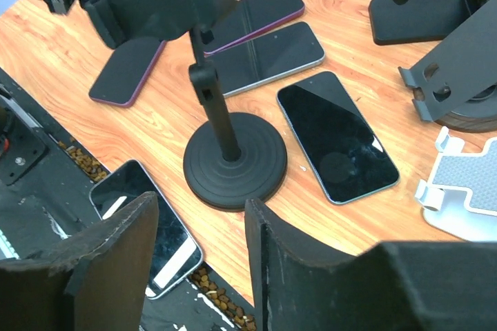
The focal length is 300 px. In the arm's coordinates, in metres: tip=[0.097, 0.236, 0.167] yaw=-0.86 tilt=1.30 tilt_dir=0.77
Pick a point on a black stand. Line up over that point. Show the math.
Black stand: at (235, 154)
Where the gripper would land: (240, 246)
Offset right in the picture ~ 0.002 m
Offset up in the picture ~ 0.087 m
Picture right, in the arm's axes = (cos(yaw), sin(yaw)) = (cos(-0.86), sin(-0.86)) = (0.652, -0.758)
Picture up, in the arm's axes = (-sin(yaw), cos(yaw)) = (0.758, 0.652)
Move = offset right * picture right + offset up * picture up = 0.002 * (0.652, -0.758) + 0.087 * (0.758, 0.652) = (0.067, 0.055) m
Target = tip + move = (0.097, 0.236) + (0.067, 0.055) = (0.164, 0.291) m
Distance to move = sqrt(0.067**2 + 0.055**2) = 0.087 m
Already lined up (within 0.02 m)? 0.087 >= 0.02, so no
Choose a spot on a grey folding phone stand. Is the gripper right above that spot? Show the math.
Grey folding phone stand: at (457, 77)
Where the gripper would land: (240, 246)
Offset right in the picture ~ 0.208 m
Offset up in the picture ~ 0.136 m
Picture right, in the arm's axes = (cos(yaw), sin(yaw)) = (cos(-0.86), sin(-0.86)) = (0.652, -0.758)
Picture up, in the arm's axes = (-sin(yaw), cos(yaw)) = (0.758, 0.652)
Move = offset right * picture right + offset up * picture up = 0.208 * (0.652, -0.758) + 0.136 * (0.758, 0.652) = (0.239, -0.069) m
Target = tip + move = (0.097, 0.236) + (0.239, -0.069) = (0.336, 0.167) m
Distance to move = sqrt(0.239**2 + (-0.069)**2) = 0.249 m
Lined up (within 0.02 m)? 0.249 >= 0.02, so no
